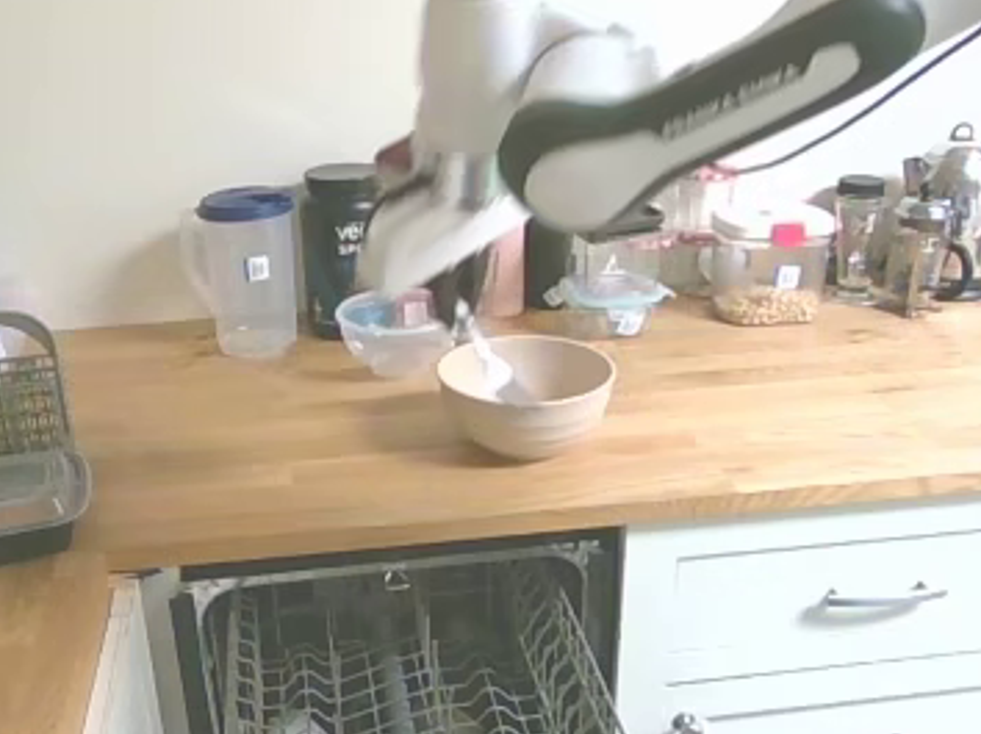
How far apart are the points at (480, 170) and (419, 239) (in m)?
0.073
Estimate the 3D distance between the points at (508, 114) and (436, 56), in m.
0.068
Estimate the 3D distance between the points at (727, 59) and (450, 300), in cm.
34.9
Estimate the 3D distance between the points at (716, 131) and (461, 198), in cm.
21.4
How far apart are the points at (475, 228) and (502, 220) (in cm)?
3.3
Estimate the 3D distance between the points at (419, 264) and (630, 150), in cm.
23.0
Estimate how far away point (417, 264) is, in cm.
85.6
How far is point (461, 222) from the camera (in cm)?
86.6
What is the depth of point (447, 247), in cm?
87.0
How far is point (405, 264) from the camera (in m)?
0.846
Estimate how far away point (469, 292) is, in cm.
95.0
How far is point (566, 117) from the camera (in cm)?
67.4
